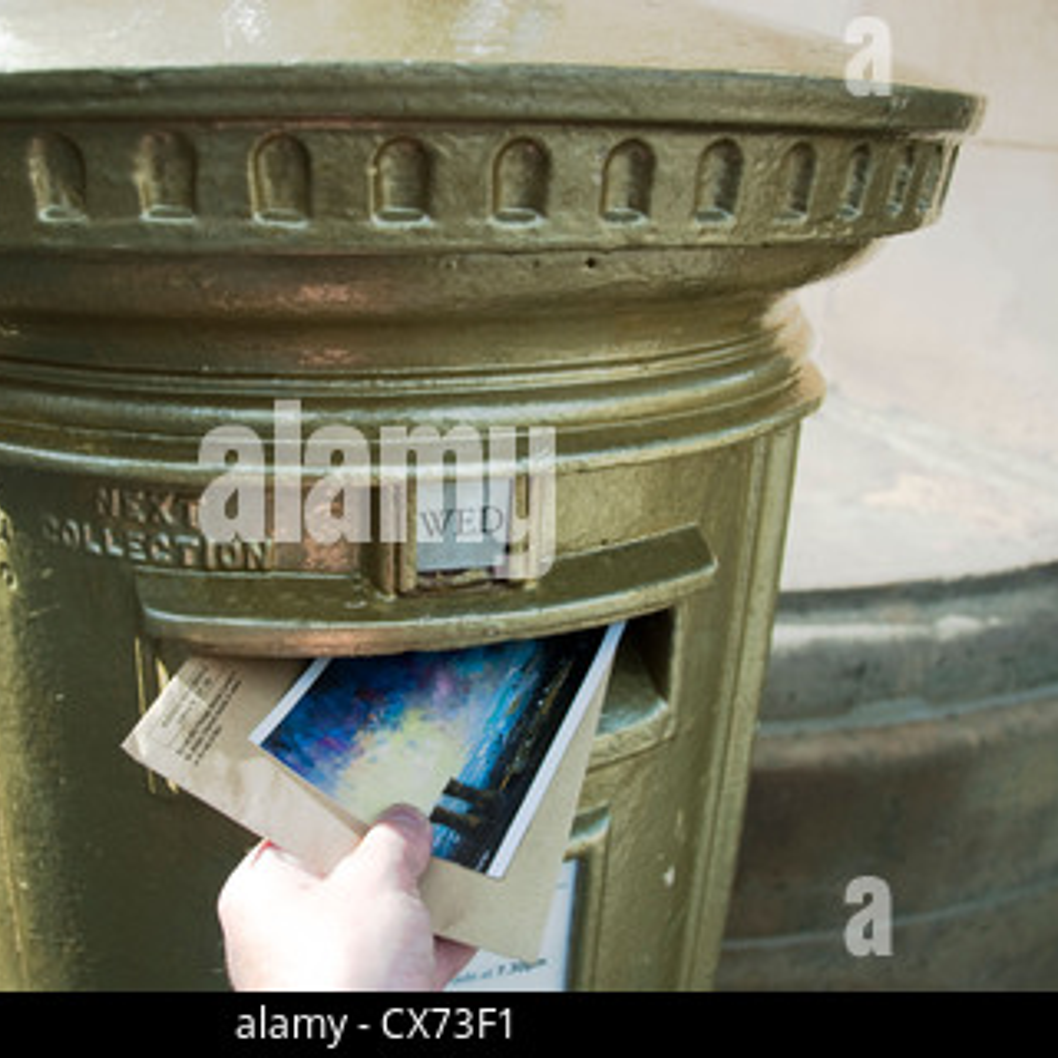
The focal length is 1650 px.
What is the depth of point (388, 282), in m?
0.633
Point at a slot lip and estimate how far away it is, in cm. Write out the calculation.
Location: (421, 613)
Endpoints: (150, 626), (712, 580)
Size in the image = √((712 − 150)² + (626 − 580)²) = 564 px
Physical size ≈ 24.3 cm
Distance from the camera = focal length × physical size / size in the image = 1650 × 24.3 / 564 = 71.1 cm
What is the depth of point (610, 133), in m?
0.609
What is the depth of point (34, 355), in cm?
70.3
